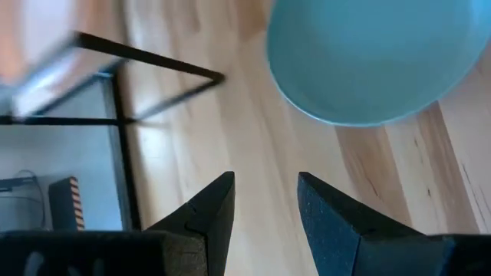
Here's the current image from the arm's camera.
wrist frame vert delta from the gripper's centerline to the blue-grey plate @ x=369, y=57:
up: 4.9 cm
jaw tips to the blue-grey plate @ x=369, y=57 forward along the tool axis:
15.5 cm
sideways move to the blue-grey plate @ x=369, y=57:
right: 10.7 cm
